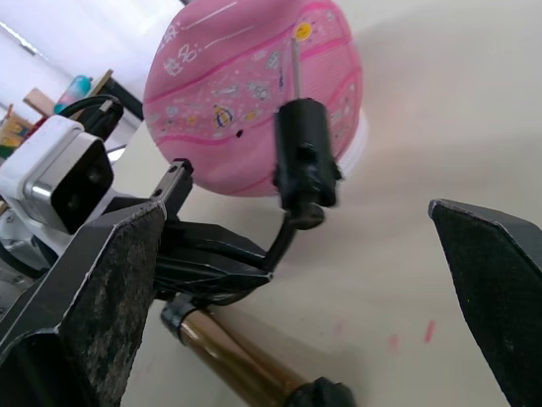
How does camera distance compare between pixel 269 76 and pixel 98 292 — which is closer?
pixel 98 292

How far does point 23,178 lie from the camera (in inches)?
6.63

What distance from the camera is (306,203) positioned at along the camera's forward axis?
0.371 feet

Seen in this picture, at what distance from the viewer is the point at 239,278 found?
18.9cm

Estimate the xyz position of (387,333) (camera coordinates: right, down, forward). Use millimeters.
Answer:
(62, 69, 209)

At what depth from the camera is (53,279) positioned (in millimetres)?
61

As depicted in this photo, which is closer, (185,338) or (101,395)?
(101,395)

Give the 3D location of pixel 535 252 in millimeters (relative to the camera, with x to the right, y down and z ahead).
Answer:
(46, 9, 68)

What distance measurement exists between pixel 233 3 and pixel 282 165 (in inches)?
7.50

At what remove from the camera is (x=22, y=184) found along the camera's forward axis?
0.169 m

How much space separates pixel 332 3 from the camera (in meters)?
0.242

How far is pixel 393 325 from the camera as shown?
20.9 cm

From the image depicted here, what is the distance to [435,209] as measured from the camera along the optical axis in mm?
104

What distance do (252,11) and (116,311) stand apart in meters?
0.241

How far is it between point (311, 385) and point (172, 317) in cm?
13.8

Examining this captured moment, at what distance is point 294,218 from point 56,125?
141 mm

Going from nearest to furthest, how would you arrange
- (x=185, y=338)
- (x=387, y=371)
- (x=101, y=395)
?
(x=101, y=395) < (x=387, y=371) < (x=185, y=338)

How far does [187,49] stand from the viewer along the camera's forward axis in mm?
292

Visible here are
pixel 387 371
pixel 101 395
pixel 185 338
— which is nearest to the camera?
pixel 101 395

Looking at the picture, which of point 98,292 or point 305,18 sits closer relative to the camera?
point 98,292

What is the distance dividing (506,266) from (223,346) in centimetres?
21.5

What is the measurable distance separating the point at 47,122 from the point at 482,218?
0.639 feet

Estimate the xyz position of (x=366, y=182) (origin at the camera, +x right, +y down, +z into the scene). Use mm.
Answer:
(69, -15, 279)
